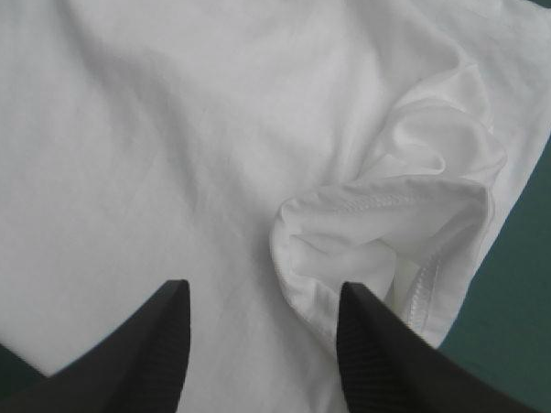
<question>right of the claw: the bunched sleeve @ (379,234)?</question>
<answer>yes</answer>
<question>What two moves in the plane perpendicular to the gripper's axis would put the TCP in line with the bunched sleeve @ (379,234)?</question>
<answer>5.9 cm right, 2.6 cm down</answer>
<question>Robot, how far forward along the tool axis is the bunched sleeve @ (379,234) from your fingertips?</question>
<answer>roughly 10.2 cm</answer>
